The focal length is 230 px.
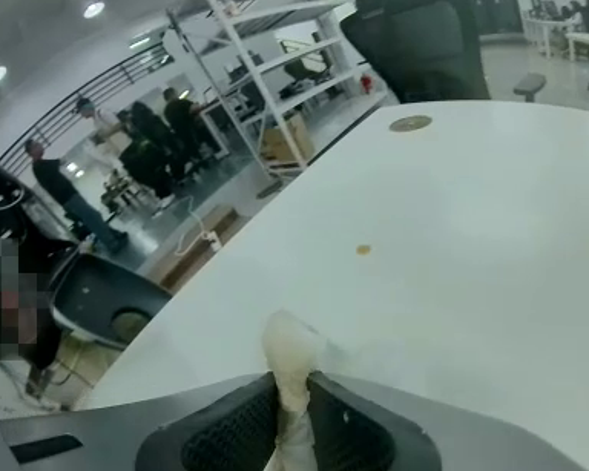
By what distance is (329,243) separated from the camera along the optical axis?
18.3cm

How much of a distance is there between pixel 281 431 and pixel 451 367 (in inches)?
3.35

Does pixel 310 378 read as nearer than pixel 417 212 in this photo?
Yes

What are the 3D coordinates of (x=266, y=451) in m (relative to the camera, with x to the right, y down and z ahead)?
(-0.013, 0.100, 0.081)

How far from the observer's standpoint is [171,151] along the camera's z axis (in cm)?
289.8

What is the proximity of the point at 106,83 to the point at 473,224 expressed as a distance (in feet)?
26.185

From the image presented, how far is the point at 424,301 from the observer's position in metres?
0.114

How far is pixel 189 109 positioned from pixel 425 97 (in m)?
3.087

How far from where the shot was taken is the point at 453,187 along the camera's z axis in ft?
0.543

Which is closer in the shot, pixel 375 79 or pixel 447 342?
pixel 447 342

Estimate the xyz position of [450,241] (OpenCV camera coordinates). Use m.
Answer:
(0.099, 0.002, 0.133)

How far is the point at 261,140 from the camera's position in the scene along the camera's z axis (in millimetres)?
2195

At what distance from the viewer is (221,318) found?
176 mm

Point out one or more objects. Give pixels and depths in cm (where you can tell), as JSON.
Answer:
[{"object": "tissue", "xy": [286, 341], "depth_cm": 10.6}, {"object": "table", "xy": [526, 255]}]

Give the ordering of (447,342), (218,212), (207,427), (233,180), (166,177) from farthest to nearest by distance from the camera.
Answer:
1. (166,177)
2. (233,180)
3. (218,212)
4. (447,342)
5. (207,427)

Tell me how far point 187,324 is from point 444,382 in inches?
7.76

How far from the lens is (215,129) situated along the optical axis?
322.8 cm

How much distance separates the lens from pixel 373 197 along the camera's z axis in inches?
7.94
